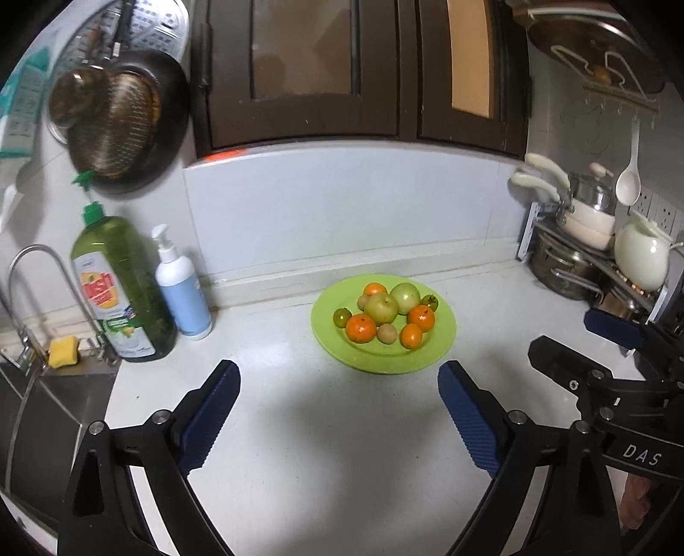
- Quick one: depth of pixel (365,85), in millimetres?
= 354
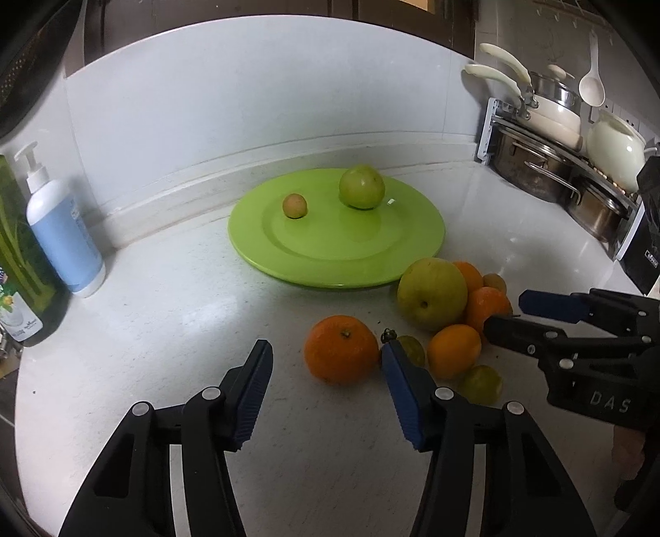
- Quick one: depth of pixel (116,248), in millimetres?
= 245
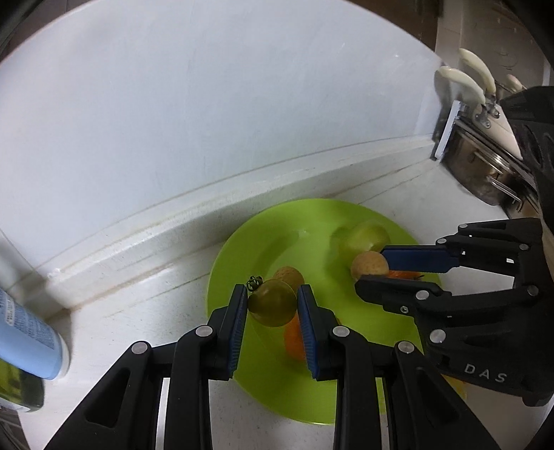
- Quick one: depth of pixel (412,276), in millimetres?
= 147
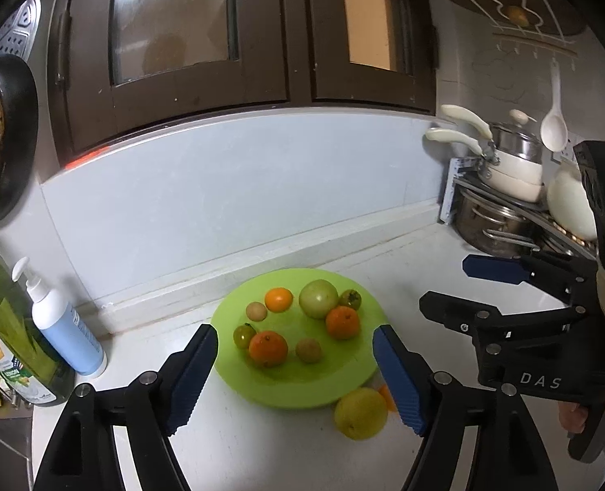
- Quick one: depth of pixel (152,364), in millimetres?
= 252
